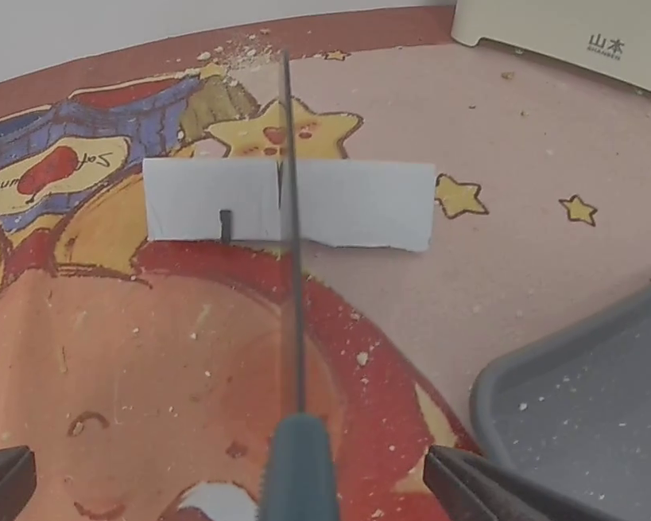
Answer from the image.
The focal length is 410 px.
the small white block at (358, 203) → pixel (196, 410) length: 0.09 metres
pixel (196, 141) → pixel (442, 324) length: 0.16 metres
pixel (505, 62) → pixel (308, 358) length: 0.28 metres
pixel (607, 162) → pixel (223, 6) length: 0.31 metres
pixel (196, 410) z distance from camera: 0.12 metres
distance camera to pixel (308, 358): 0.14 metres
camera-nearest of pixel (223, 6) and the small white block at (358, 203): the small white block at (358, 203)
